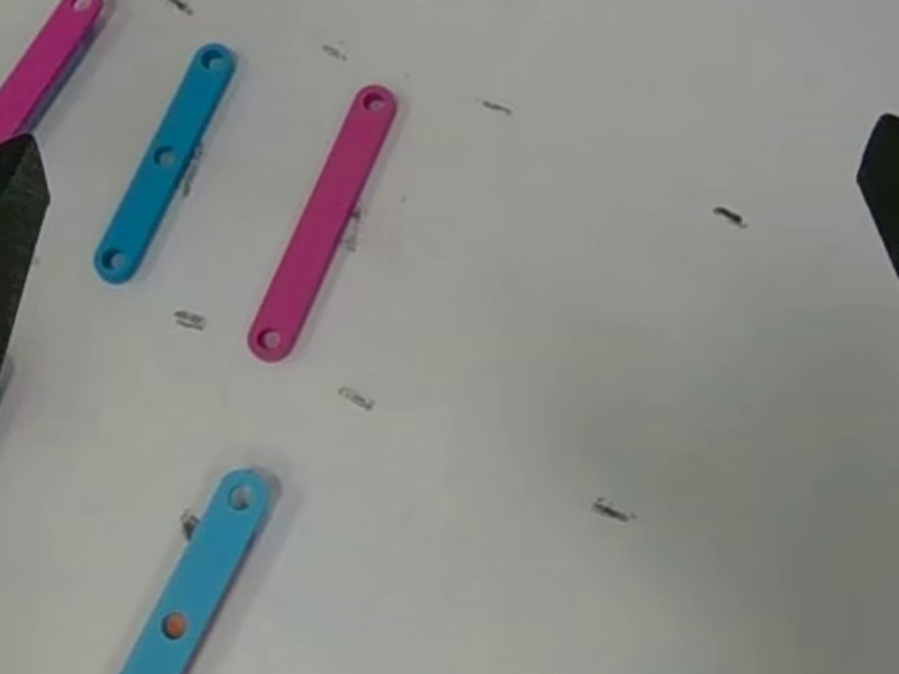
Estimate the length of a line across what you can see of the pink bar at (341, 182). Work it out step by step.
Physical size ~ 12.8 cm
Edges: (263, 358), (384, 88)
Size in pixels = sqrt((384 - 263)**2 + (358 - 88)**2) = 296 px
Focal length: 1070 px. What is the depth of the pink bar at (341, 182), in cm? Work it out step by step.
Distance from the camera = focal length * physical size / size in pixels = 1070 * 12.8 / 296 = 46.3 cm
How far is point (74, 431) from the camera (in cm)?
42.5
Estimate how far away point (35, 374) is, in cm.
43.7
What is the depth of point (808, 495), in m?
0.381
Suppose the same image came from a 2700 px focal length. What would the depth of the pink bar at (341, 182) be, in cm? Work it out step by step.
Distance from the camera = focal length * physical size / size in pixels = 2700 * 12.8 / 296 = 116.8 cm
